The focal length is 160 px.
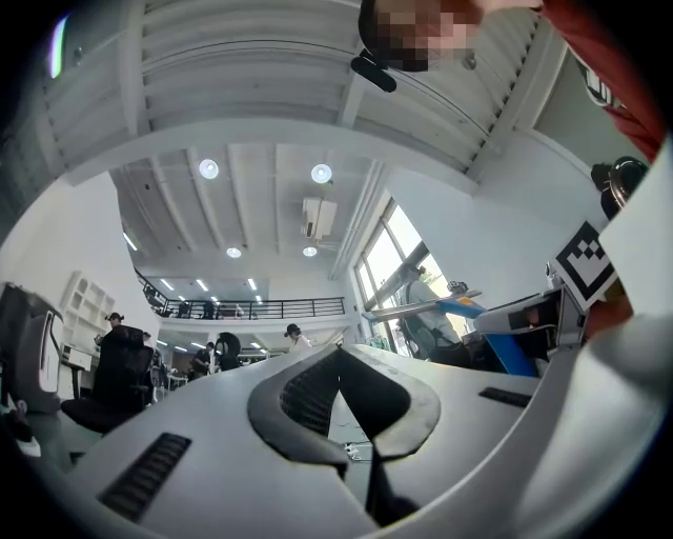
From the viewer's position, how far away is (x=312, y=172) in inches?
153.96

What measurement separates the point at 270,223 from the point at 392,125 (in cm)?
601.3

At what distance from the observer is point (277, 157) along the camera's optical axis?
4251 mm

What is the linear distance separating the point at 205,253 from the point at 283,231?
3.99 m

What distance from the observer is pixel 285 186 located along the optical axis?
511.0 cm

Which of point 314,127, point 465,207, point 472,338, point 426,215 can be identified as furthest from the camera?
point 426,215

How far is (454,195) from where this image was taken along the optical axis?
7.098 feet

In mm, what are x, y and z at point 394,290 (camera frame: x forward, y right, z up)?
(4351, 1670, -681)

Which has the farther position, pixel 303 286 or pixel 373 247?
pixel 303 286

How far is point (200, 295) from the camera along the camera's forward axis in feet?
18.68

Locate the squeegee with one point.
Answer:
(462,308)

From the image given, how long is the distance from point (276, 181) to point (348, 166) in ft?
8.13

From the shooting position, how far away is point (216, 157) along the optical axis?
378.1 centimetres

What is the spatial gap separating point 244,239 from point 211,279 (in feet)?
7.56

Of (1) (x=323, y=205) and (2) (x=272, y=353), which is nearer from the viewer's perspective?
(1) (x=323, y=205)

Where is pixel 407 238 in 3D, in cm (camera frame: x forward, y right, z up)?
(389.5, 184.8, 71.8)

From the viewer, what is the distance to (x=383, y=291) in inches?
190.37

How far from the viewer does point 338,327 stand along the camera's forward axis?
6.51 metres
